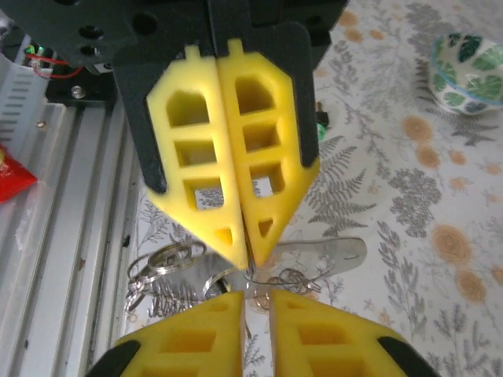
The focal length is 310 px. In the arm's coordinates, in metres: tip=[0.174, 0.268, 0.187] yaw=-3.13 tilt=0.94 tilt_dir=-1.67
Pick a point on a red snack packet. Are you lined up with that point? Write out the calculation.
Red snack packet: pixel (16, 178)
Going straight down, the gripper lands at: (224, 335)
Gap right in the image ~ -0.188 m
Gap up in the image ~ 0.124 m
Image right, in the arm's axes = (cos(yaw), sin(yaw)) = (cos(-3.13), sin(-3.13)) = (-1.000, -0.012)
Image up, in the arm's axes = (-sin(yaw), cos(yaw)) = (0.012, -1.000)
Move = gap right * image right + gap up * image up = -0.188 * (-1.000, -0.012) + 0.124 * (0.012, -1.000) = (0.189, -0.122) m
Target = tip + move = (0.174, 0.268) + (0.189, -0.122) = (0.363, 0.146) m
Length of the move = sqrt(0.189**2 + (-0.122)**2) = 0.225 m
Lined up (within 0.02 m)? 0.225 >= 0.02, so no
